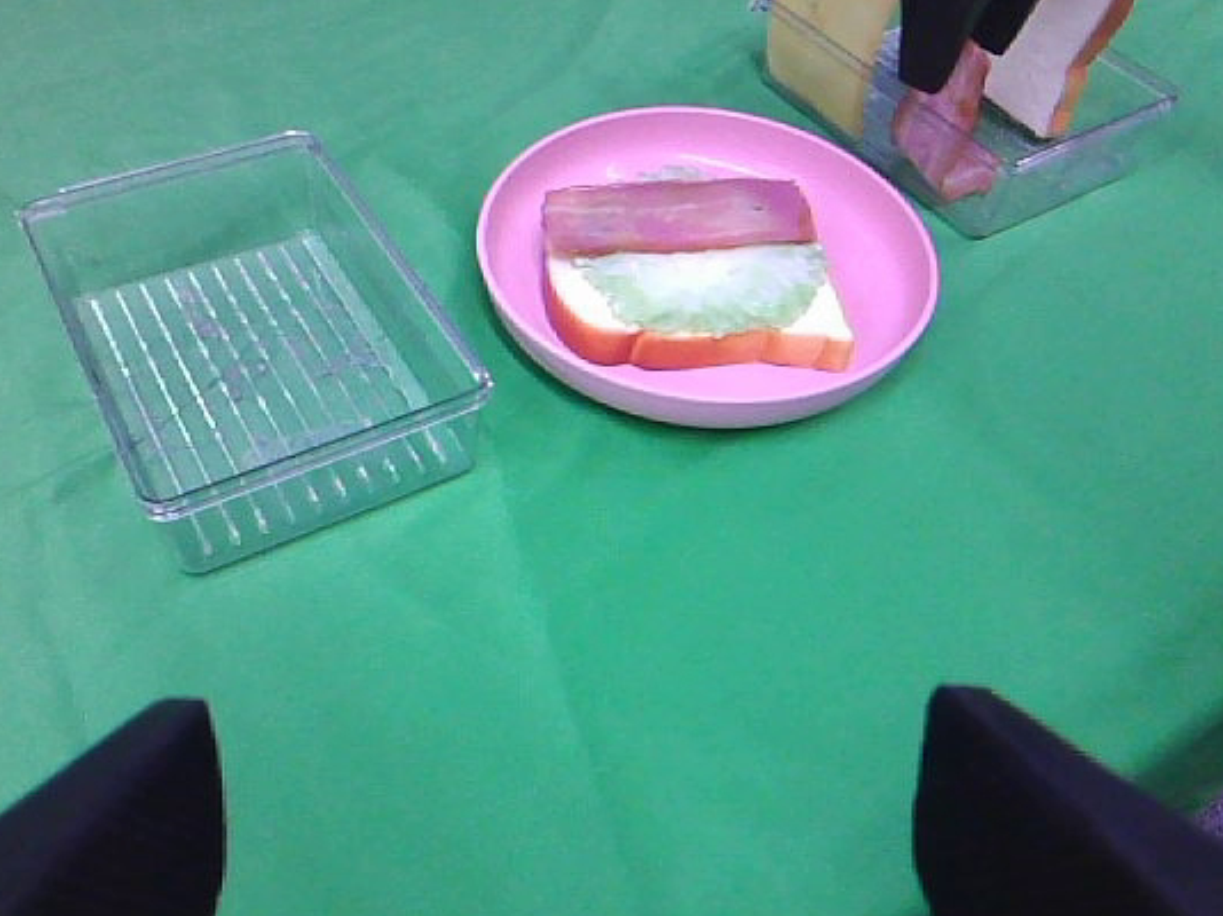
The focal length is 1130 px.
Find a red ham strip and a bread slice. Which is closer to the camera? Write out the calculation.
Red ham strip: pixel (640, 216), depth: about 53.0 cm
Bread slice: pixel (1036, 83), depth: about 62.6 cm
Compare the depths: 53.0 < 62.6
Closer: red ham strip
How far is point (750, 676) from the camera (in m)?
0.409
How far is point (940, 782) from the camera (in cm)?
11.5
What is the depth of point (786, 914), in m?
0.356
